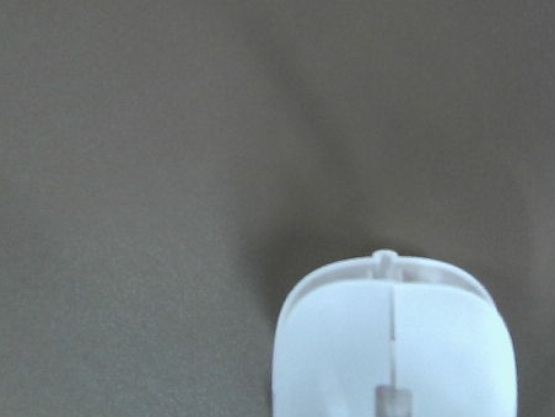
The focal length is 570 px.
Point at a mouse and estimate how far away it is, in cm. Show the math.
Pixel: (395, 349)
Endpoints: (274, 346), (512, 346)
Apparent size = 512 - 274 = 238 px
Physical size ≈ 5.3 cm
Depth = focal length * physical size / apparent size = 570 * 5.3 / 238 = 12.7 cm
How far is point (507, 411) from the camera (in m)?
0.12
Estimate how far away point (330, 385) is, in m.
0.12
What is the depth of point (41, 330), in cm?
14.9
